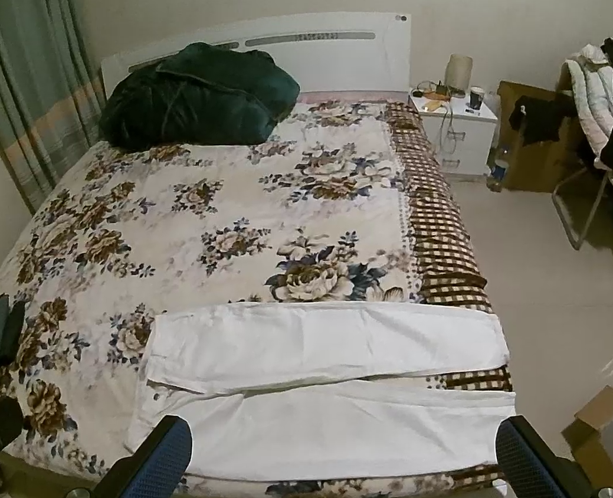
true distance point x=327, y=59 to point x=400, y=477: 6 feet
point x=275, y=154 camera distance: 5 feet
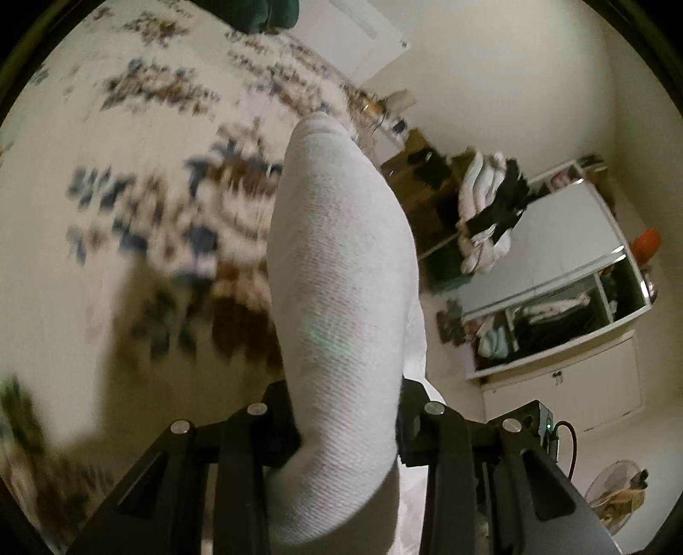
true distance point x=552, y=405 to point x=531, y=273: 5 feet
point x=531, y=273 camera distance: 6 feet
